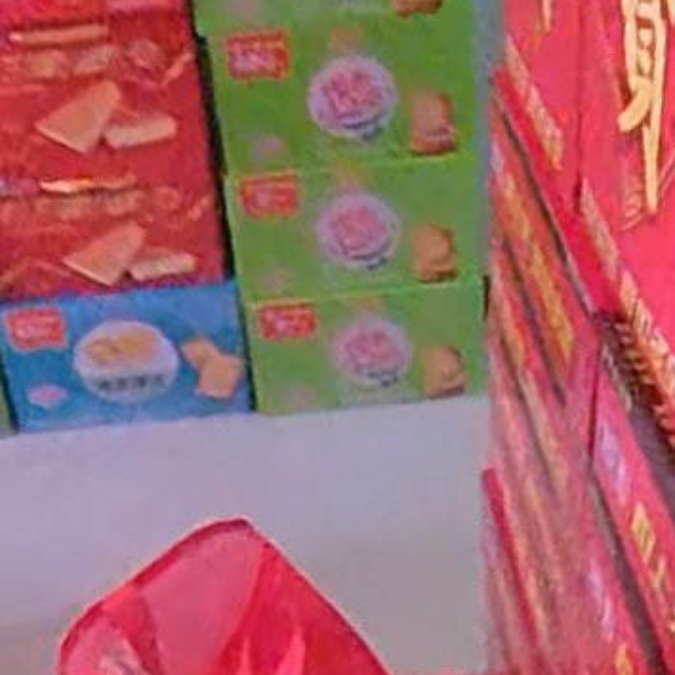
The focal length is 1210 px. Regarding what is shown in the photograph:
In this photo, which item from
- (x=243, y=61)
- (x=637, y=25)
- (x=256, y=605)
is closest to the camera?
(x=637, y=25)

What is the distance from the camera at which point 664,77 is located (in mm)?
606

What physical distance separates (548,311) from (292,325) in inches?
48.31

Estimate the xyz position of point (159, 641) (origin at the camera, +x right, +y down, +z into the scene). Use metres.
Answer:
(-0.136, 0.230, 0.947)

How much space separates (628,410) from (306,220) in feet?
4.356

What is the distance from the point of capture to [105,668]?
94.3 cm

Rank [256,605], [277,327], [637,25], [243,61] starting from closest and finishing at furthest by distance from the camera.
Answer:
[637,25], [256,605], [243,61], [277,327]

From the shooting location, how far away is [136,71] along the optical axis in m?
1.881

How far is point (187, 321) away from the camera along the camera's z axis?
2098 millimetres

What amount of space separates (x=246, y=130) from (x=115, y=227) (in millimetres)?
287

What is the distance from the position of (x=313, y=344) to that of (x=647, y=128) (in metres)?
1.483

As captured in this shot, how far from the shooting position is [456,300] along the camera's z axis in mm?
2021

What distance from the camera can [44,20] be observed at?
71.97 inches

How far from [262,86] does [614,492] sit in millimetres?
1268

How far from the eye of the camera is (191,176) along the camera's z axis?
1985 mm

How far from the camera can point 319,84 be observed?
1871 mm

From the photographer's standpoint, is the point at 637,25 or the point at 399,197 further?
the point at 399,197

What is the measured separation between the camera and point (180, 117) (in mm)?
1940

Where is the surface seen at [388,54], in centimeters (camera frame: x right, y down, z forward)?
(7.8, -43.9, 184.7)

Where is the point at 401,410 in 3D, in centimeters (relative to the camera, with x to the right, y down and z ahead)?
(11.8, 13.4, 226.1)

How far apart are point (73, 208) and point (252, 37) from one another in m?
0.432

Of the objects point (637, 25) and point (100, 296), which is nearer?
point (637, 25)
